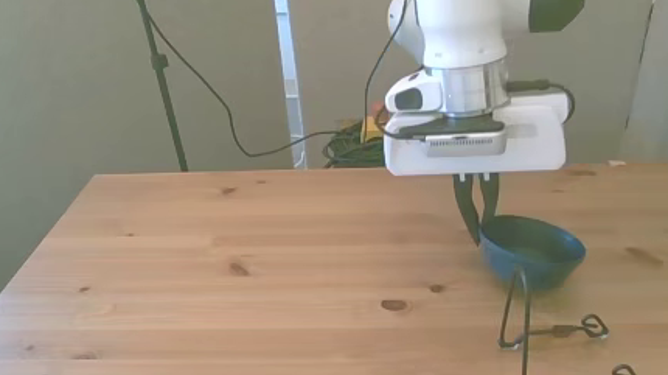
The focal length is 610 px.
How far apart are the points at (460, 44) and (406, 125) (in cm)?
11.2
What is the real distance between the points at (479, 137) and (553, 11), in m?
0.150
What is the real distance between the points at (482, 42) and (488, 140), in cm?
10.8
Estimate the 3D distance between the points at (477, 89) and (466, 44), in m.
0.046
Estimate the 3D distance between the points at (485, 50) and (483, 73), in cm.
2.2
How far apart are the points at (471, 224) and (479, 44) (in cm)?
21.6
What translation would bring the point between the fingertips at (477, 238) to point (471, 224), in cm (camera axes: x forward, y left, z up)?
-1.8, 1.1, 1.7
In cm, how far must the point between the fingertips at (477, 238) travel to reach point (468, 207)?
4.9
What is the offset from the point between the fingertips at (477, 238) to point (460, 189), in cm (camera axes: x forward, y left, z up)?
-3.6, 2.6, 5.9
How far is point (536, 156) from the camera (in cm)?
64.5
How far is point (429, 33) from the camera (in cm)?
60.2
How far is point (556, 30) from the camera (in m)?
0.657
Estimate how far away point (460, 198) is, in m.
0.702
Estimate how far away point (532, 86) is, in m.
0.627
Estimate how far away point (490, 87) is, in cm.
61.2
